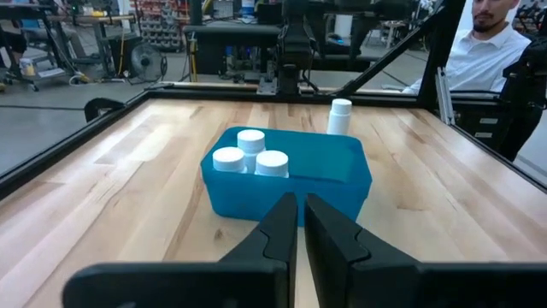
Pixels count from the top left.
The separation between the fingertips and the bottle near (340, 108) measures 43.2 cm.
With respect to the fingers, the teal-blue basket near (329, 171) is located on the right.
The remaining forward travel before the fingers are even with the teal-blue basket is 29.4 cm.
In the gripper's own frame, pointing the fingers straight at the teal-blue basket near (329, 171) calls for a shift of 7.0 cm to the right and 10.9 cm down.
